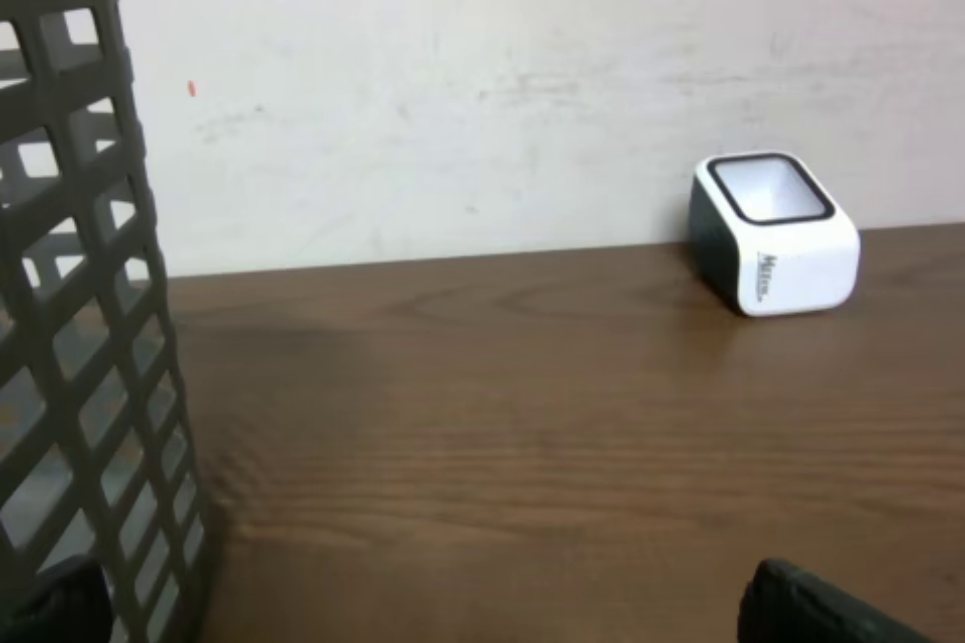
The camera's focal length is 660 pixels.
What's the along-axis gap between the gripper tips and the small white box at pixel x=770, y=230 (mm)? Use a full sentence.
In the pointing direction, the distance still to close between the jaws and the small white box at pixel x=770, y=230 is 369 millimeters.
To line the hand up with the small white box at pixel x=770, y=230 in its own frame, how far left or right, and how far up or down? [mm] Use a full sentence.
In the gripper frame, pointing the fingers straight at the small white box at pixel x=770, y=230 calls for a shift of 238 millimeters to the right and 41 millimeters down.
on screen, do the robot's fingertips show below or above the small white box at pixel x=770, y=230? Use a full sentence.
In the frame, the robot's fingertips are below the small white box at pixel x=770, y=230.
